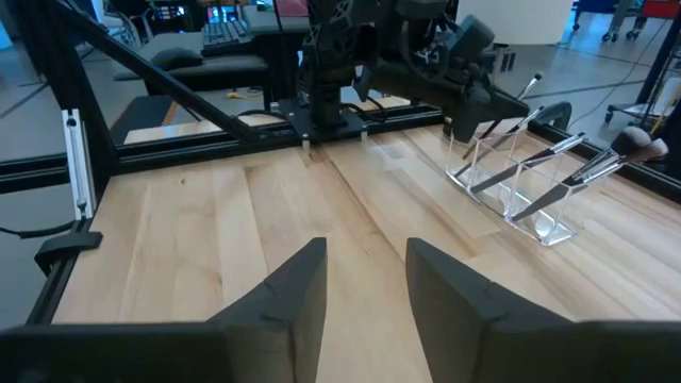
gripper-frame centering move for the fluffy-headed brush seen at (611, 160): right by 266 mm; down by 34 mm
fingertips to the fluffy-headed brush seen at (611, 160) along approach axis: 242 mm
